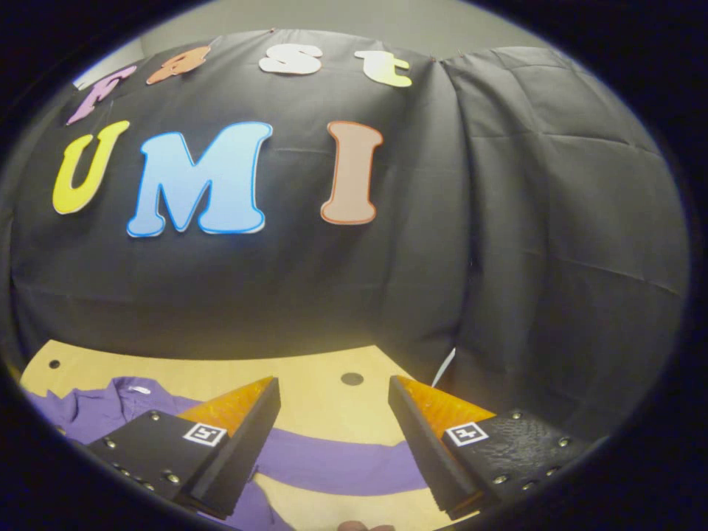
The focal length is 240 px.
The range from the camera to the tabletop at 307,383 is 46.7 cm.
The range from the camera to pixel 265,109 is 47.0 cm.
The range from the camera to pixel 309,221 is 56.9 cm.
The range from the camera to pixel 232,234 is 49.0 cm.
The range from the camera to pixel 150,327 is 42.5 cm.
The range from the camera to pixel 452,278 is 69.2 cm.
